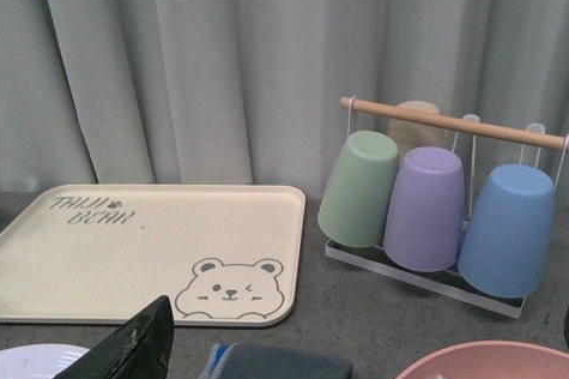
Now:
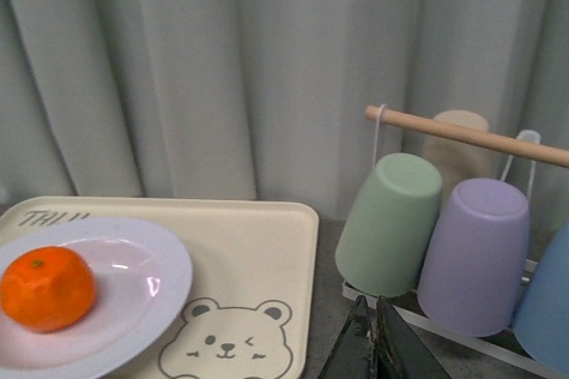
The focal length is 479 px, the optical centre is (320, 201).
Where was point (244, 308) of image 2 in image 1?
[244, 265]
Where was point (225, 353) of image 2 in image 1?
[229, 296]
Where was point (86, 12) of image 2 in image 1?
[112, 25]
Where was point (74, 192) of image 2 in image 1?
[96, 180]
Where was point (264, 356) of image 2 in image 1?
[260, 298]
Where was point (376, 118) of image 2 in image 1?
[348, 106]
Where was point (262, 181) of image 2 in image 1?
[257, 167]
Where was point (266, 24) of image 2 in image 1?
[259, 34]
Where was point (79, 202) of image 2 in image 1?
[100, 189]
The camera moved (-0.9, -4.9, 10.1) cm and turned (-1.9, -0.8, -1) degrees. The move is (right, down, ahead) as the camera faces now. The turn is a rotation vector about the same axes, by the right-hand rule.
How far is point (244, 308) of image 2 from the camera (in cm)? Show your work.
Same point in image 1: (244, 265)
Lens distortion: small
Corrected for the turn = (244, 265) rotated by (1.9, 0.8, 1) degrees = (250, 248)
Shift in y = 248 - 308 = -60 px
Pixels from centre = 248 - 201 = 47 px
Depth = (focal length * move down - pixels from centre * move ahead) / shift = (479 * (-4.9) - 47 * 10.1) / (-60) = (-2347.1 - 474.7) / (-60) = -2821.8 / (-60) = 47.0 cm
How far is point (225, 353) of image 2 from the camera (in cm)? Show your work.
Same point in image 1: (229, 296)
Lens distortion: small
Corrected for the turn = (229, 296) rotated by (1.9, 0.8, 1) degrees = (235, 278)
Shift in y = 278 - 353 = -75 px
Pixels from centre = 278 - 201 = 77 px
Depth = (focal length * move down - pixels from centre * move ahead) / shift = (479 * (-4.9) - 77 * 10.1) / (-75) = (-2347.1 - 777.7) / (-75) = -3124.8 / (-75) = 41.7 cm
